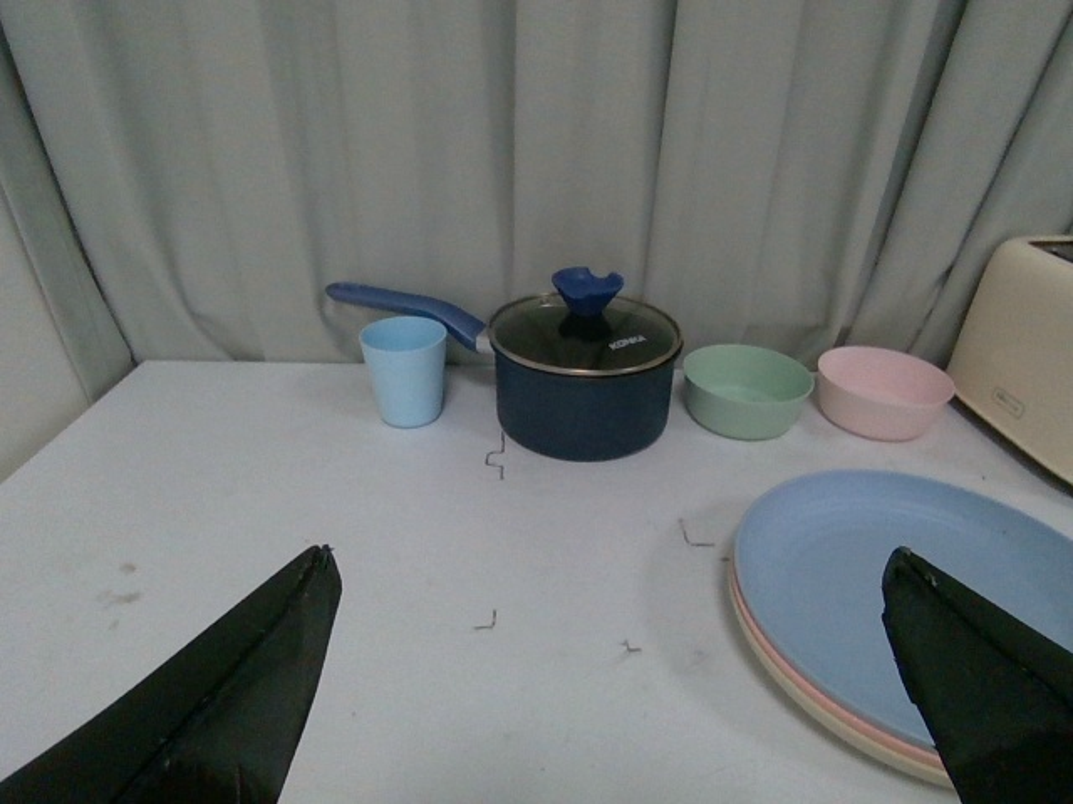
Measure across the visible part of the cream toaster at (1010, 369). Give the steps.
Physical span ≈ 18.2 cm
Endpoints: (1010, 240), (1010, 441)
Span in the image = 441 - 240 = 201 px
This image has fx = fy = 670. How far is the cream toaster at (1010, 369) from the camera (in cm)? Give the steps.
Distance from the camera = focal length × physical span / span in the image = 670 × 18.2 / 201 = 60.7 cm
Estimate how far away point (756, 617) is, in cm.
37.9
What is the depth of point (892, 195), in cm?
60.9
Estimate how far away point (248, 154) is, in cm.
56.7
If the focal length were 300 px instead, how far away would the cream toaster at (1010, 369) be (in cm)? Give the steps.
Distance from the camera = focal length × physical span / span in the image = 300 × 18.2 / 201 = 27.2 cm
